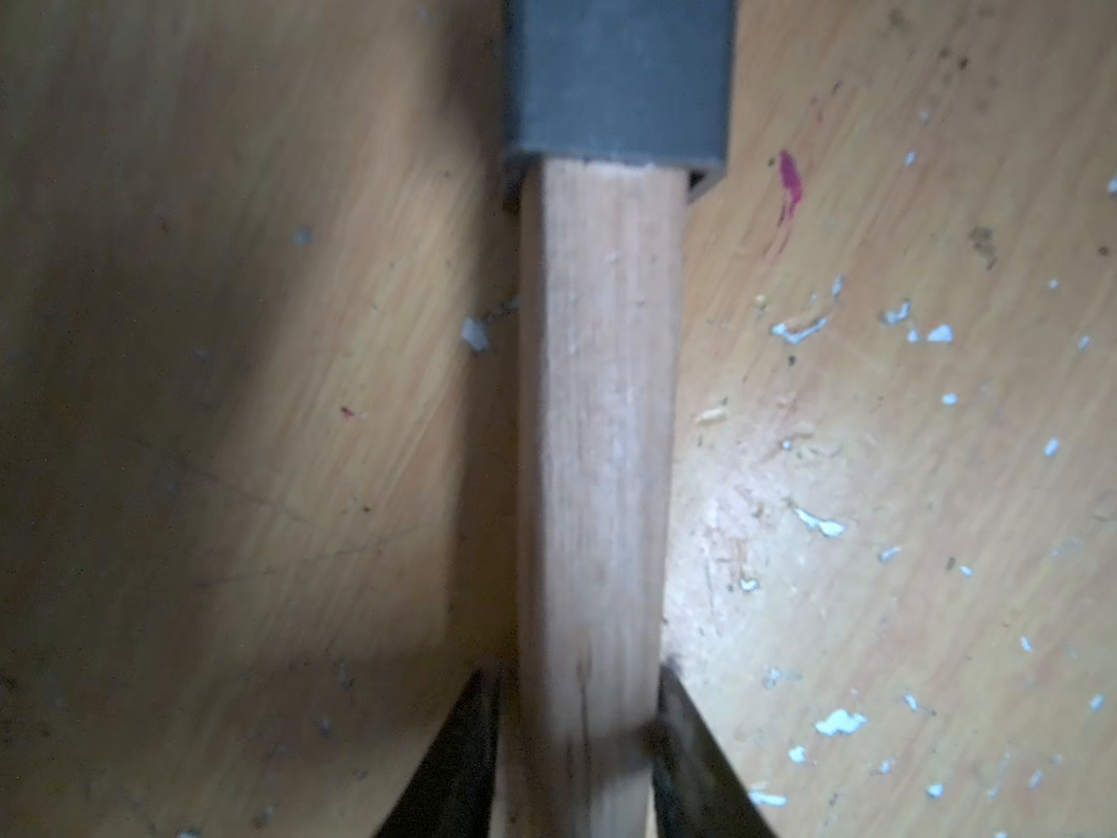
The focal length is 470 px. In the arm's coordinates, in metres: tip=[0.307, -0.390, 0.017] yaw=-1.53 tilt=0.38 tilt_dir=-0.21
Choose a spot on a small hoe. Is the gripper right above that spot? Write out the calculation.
Small hoe: at (603, 434)
Going straight down, the gripper lands at: (558, 687)
Error right in the image ~ 0.005 m
Error up in the image ~ 0.050 m
Image right, in the arm's axes = (cos(yaw), sin(yaw)) = (cos(-1.53), sin(-1.53)) = (0.041, -0.999)
Image up, in the arm's axes = (-sin(yaw), cos(yaw)) = (0.999, 0.041)
Move = error right * image right + error up * image up = 0.005 * (0.041, -0.999) + 0.050 * (0.999, 0.041) = (0.050, -0.003) m
Goal = tip + move = (0.307, -0.390) + (0.050, -0.003) = (0.357, -0.393) m
Length of the move = sqrt(0.050**2 + (-0.003)**2) = 0.050 m
Lined up (within 0.02 m)? 0.050 >= 0.02, so no
